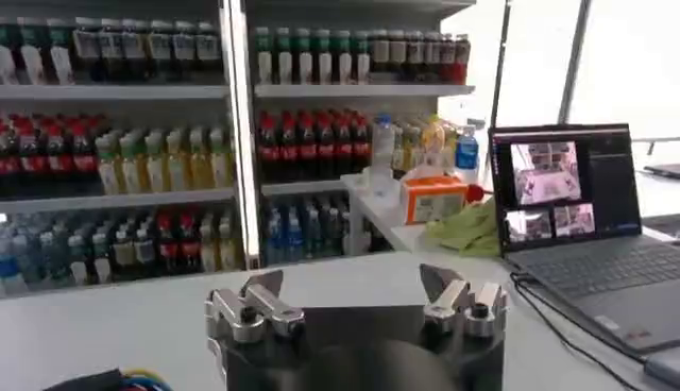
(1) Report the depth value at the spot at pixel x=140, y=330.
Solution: 0.460 m
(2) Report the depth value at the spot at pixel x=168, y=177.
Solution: 1.244 m
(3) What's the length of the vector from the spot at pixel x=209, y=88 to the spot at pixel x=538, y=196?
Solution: 1.046 m
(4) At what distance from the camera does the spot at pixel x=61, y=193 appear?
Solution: 1.163 m
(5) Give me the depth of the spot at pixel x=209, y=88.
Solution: 1.189 m
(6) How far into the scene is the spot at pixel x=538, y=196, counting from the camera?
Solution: 0.684 m
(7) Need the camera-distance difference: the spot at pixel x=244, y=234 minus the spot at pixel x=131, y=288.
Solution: 0.701 m
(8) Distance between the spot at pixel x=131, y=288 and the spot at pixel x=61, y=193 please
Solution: 0.881 m
